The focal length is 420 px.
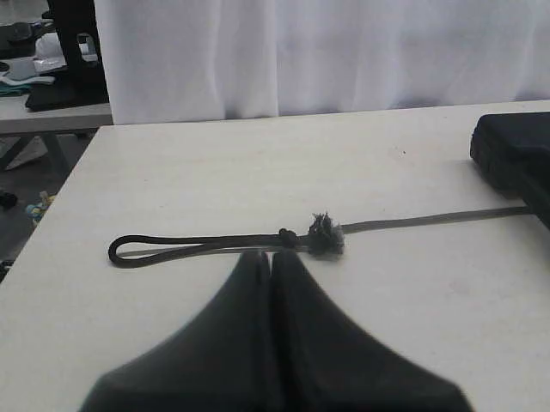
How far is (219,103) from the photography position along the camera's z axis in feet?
2.200

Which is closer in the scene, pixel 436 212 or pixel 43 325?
pixel 43 325

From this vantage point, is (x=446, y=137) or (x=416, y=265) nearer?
(x=416, y=265)

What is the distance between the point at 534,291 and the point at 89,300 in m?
0.374

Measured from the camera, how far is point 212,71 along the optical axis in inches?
25.19

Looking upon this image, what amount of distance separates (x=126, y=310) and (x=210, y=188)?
0.191 m

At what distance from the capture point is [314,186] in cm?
50.8

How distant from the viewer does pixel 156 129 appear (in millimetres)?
660

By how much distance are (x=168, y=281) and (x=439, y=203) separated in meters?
0.300

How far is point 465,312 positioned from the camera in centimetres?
34.0

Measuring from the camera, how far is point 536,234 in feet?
1.381

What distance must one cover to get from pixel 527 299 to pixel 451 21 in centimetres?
45.5

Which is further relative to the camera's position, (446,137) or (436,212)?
(446,137)

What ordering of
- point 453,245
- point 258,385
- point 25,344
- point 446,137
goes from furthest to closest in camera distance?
1. point 446,137
2. point 453,245
3. point 25,344
4. point 258,385

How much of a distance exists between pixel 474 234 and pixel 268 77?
1.238 feet

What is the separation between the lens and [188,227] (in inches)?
17.38

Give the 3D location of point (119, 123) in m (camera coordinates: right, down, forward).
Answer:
(-0.243, -0.101, 0.673)

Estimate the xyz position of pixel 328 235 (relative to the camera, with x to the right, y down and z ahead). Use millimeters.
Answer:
(54, 48, 413)

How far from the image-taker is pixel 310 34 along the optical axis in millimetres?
628

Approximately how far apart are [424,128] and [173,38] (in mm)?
393

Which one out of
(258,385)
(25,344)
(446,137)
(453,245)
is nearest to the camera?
(258,385)

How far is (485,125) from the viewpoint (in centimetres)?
49.1

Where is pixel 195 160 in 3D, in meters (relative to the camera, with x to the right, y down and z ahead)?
(-0.105, -0.036, 0.570)
